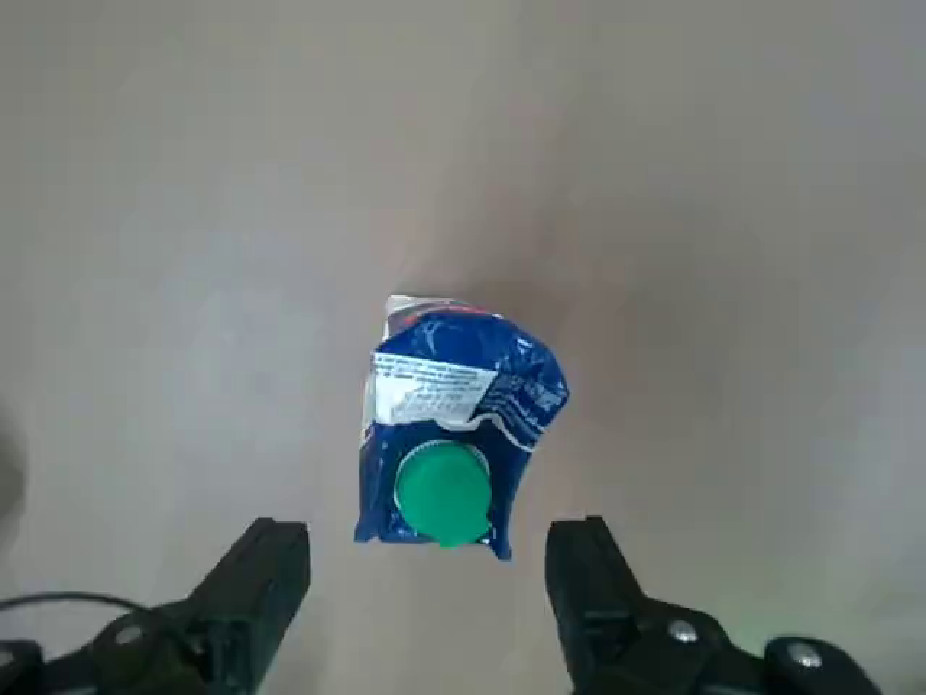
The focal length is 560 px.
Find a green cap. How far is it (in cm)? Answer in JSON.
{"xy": [442, 481], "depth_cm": 18.9}
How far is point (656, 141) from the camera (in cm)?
36.1
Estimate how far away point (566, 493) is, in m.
0.391
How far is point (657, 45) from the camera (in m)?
0.352
